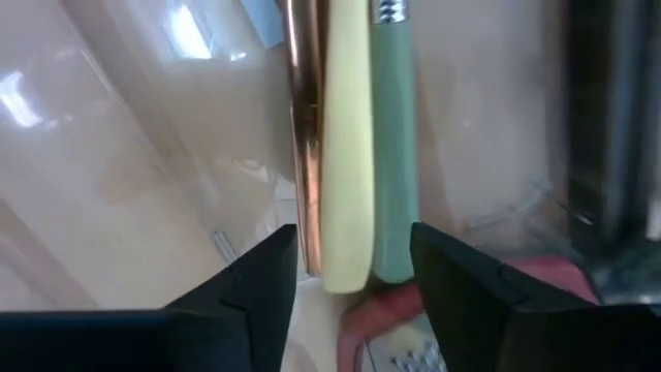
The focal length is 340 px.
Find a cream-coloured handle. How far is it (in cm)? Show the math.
Position in the image: (347, 159)
Edges: (322, 146), (372, 146)
Apparent span = 372 - 322 = 50 px
Physical span: about 1.6 cm
Distance from the camera = focal length * physical span / apparent span = 340 * 1.6 / 50 = 10.9 cm
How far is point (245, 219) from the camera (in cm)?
13.8
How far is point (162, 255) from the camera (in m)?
0.14
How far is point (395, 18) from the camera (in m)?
0.10
